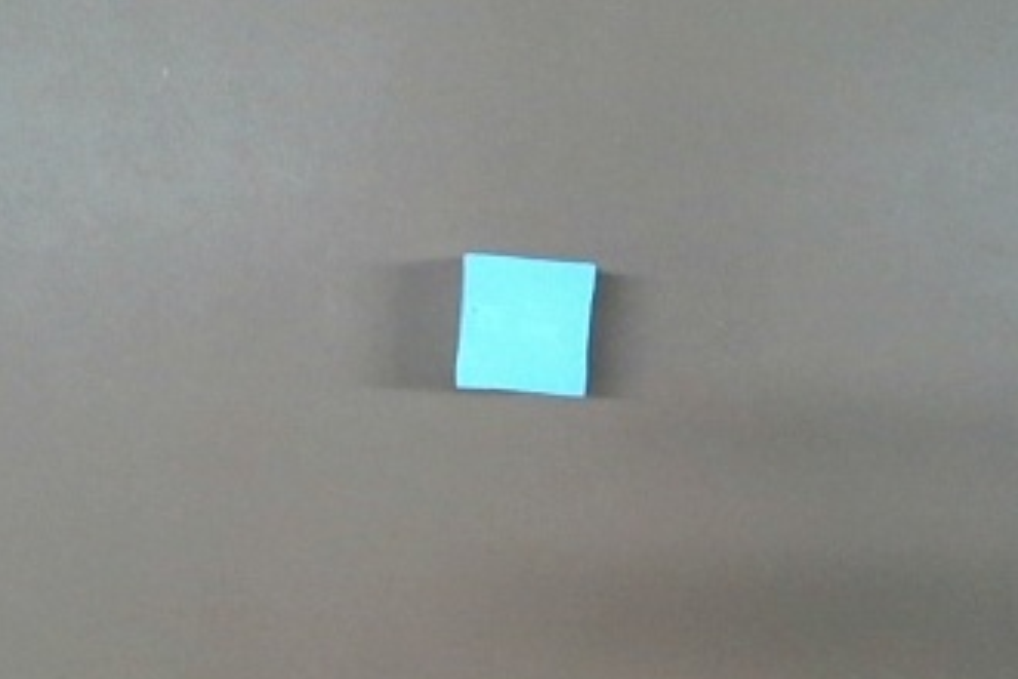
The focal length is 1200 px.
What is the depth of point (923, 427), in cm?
60.4
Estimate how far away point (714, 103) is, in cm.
58.0
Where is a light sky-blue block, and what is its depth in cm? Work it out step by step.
Location: (525, 304)
Endpoints: (520, 390), (530, 260)
Size in pixels = √((530 − 520)² + (390 − 260)²) = 130 px
Actual size ≈ 5.8 cm
Distance = focal length × actual size ÷ size in pixels = 1200 × 5.8 ÷ 130 = 53.5 cm
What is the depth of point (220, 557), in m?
0.618
